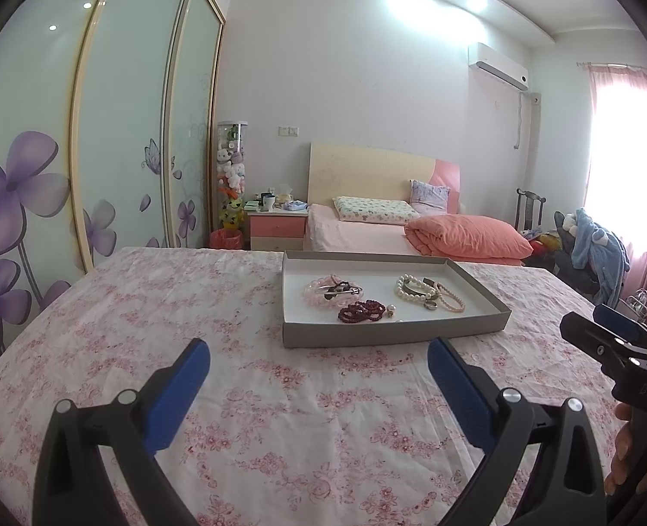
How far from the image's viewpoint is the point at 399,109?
82.58 inches

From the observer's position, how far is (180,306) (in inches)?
12.89

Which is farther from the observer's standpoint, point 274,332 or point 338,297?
point 338,297

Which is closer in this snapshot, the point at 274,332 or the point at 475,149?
the point at 274,332

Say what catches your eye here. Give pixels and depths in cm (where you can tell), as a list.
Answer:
- pink floral cloth (190, 314): 31.5 cm
- metal ring (431, 305)
- white pearl bracelet (411, 286)
- pink bead bracelet (320, 293)
- dark red bead bracelet (361, 310)
- shallow grey tray (389, 331): 28.8 cm

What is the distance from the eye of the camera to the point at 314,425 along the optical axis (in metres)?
0.193

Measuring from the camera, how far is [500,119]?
2174 millimetres

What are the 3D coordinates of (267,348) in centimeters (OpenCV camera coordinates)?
(-6.2, 9.4, 27.9)

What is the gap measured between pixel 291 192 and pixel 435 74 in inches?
74.81

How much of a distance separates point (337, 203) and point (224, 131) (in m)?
1.123

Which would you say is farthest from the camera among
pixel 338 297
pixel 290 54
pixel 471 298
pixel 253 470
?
pixel 290 54

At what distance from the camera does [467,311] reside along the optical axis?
374 mm

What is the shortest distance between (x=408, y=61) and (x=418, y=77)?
0.187 meters

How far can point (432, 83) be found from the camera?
2002 mm

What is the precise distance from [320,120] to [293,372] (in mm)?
2281

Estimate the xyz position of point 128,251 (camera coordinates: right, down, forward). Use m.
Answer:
(-0.438, -0.027, 0.479)

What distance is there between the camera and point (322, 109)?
204.8 centimetres

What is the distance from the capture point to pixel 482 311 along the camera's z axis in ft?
1.228
